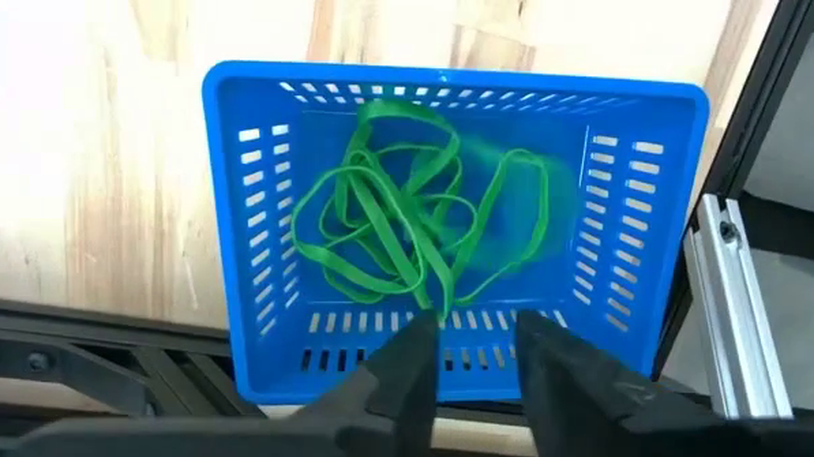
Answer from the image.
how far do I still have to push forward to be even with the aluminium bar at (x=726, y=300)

Roughly 0.074 meters

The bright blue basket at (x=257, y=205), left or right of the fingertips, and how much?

0.071 meters left

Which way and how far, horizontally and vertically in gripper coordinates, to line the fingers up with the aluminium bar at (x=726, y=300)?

0.114 meters right / 0.030 meters down

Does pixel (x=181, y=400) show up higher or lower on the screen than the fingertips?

Lower

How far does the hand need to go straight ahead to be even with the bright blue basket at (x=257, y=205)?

Roughly 0.048 meters

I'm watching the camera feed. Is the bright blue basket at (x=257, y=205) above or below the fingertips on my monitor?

Above

